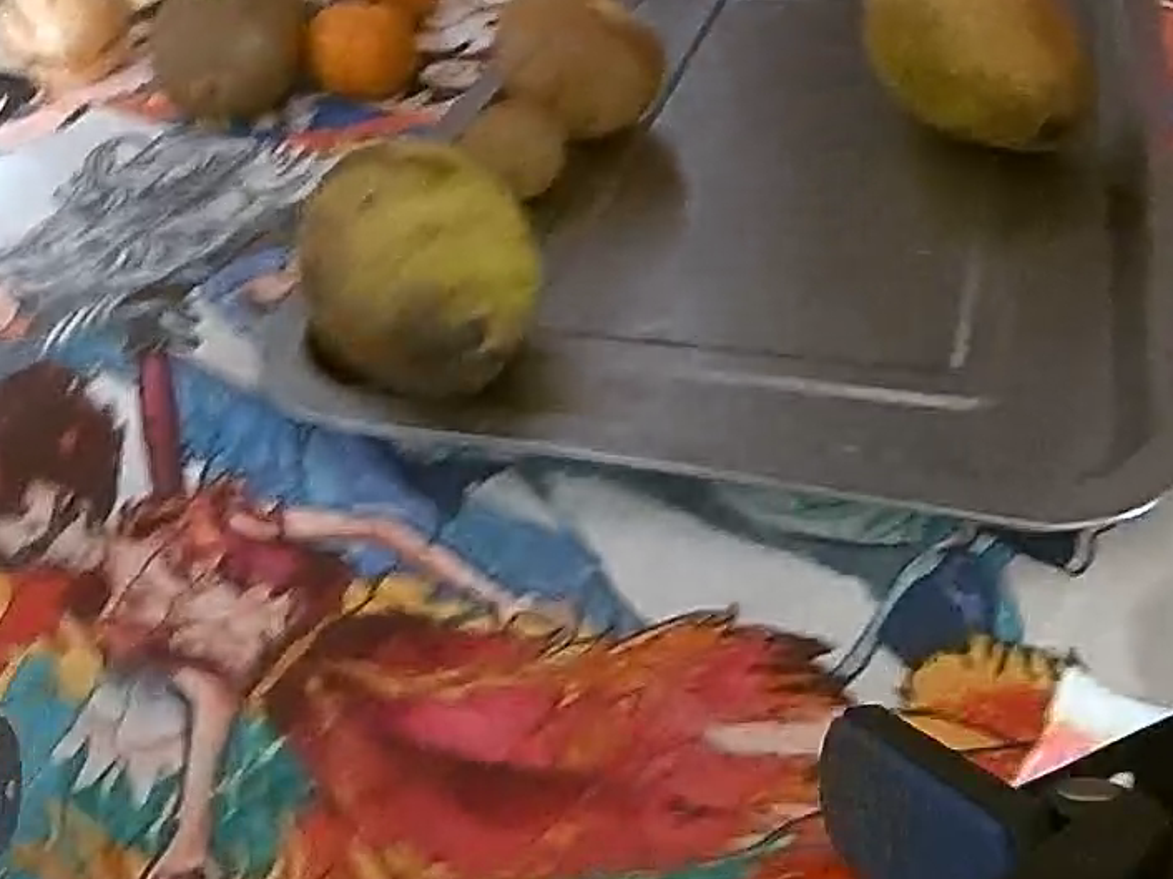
If a crop mistakenly cut the part of the tray at (788, 288) out of the photo, which half was removed, left or right? Right.
Suppose a detector swapped the horizontal pixel positions of the brown kiwi-like fruit at (225, 40) and the brown round fruit at (575, 55), with x growing rightward. Would the x-value it gives the brown kiwi-like fruit at (225, 40) be too small or too large? Too large.
If a person looks straight into the lens, is the brown kiwi-like fruit at (225, 40) on their left side relative to the brown round fruit at (575, 55)? No.
